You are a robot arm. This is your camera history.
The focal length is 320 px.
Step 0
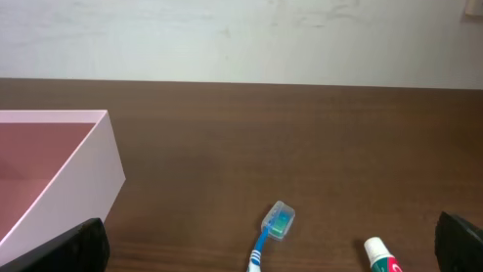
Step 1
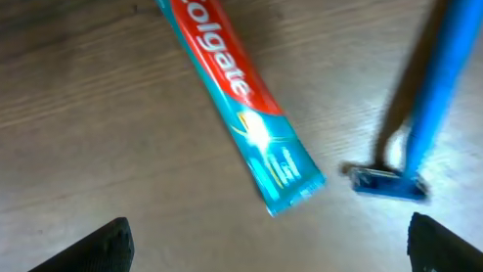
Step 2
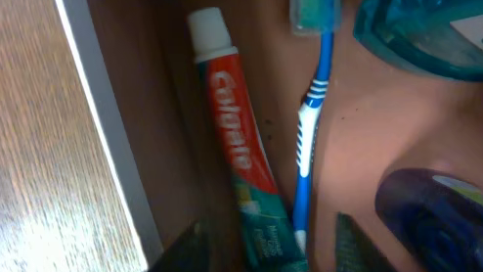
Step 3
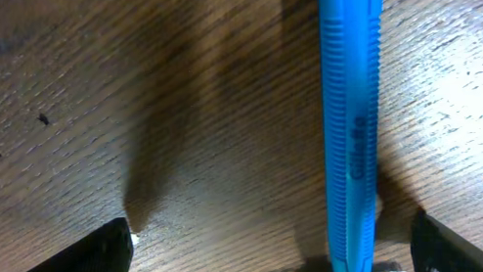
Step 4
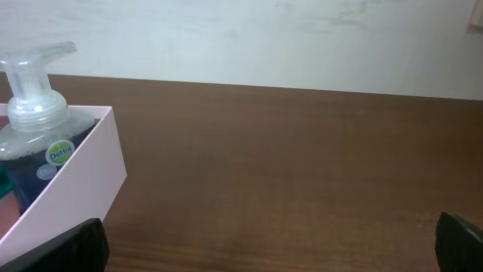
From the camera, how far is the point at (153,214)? 340 mm from the camera.
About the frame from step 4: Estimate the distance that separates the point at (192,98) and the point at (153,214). ~277 mm
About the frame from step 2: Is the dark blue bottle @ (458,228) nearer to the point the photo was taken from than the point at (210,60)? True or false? True
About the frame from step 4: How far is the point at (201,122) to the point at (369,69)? Around 334 mm, point to point.
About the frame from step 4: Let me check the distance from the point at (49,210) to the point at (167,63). It's about 439 mm.
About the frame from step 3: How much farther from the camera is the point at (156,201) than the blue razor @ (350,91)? 35 mm, approximately.
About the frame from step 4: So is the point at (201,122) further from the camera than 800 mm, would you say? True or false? False
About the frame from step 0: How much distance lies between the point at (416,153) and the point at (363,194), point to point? My estimate is 123 mm.
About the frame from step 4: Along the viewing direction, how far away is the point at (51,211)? The point at (51,211) sits about 242 mm away.
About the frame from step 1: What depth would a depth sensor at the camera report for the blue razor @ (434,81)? 134 mm or so.
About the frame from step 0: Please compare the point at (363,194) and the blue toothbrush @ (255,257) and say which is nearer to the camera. Looks like the blue toothbrush @ (255,257).
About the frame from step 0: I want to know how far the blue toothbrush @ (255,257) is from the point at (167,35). 458 mm or so.
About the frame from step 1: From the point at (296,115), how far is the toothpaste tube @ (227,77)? Approximately 45 mm.
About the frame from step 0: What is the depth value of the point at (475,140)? Somewhere near 442 mm.
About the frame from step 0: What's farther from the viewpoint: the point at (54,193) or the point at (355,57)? The point at (355,57) is more distant.
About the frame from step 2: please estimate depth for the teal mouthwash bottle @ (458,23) Roughly 94 mm from the viewpoint.
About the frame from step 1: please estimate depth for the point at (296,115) Close to 153 mm.
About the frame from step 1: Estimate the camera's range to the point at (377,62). The depth is 141 mm.
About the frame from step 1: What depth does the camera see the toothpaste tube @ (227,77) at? Somewhere near 125 mm.
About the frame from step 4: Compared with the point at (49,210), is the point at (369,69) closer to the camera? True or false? False
